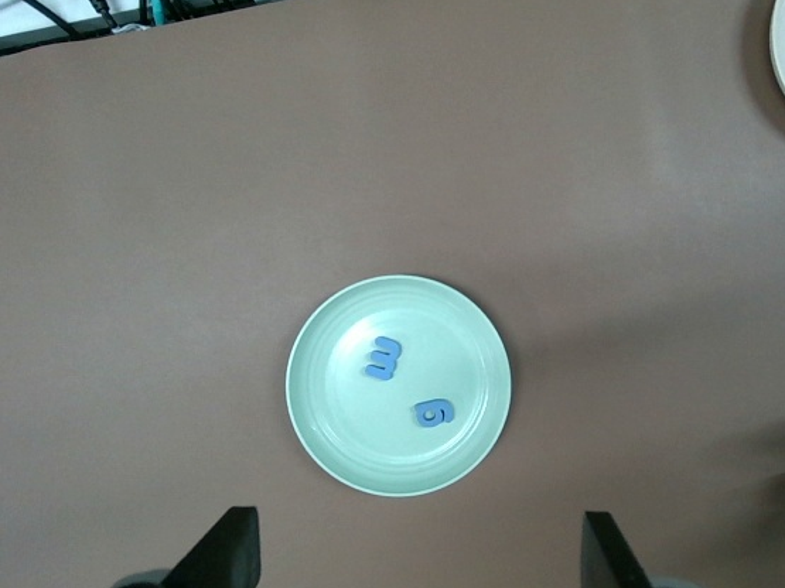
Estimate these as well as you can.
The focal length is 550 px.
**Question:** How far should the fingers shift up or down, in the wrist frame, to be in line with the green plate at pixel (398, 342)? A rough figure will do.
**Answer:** up by 22 mm

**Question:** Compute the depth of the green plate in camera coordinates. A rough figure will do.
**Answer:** 502 mm

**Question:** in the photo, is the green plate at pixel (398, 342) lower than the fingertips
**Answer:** no

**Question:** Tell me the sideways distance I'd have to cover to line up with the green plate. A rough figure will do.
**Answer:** left by 44 mm

